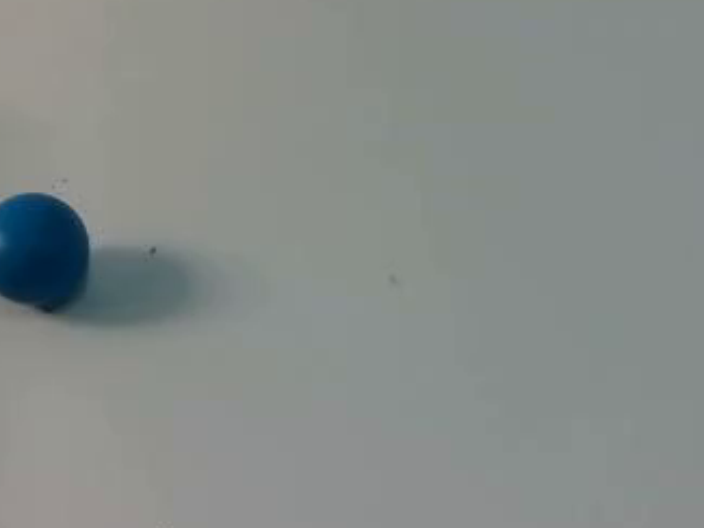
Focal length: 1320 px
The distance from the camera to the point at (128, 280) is 53.1 centimetres.
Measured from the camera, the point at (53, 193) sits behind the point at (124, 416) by 8.7 centimetres.
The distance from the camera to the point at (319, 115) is 60.1 centimetres.
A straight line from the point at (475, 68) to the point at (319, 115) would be 7.9 centimetres long.
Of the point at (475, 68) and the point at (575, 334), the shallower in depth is the point at (575, 334).
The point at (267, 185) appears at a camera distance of 56.9 centimetres.
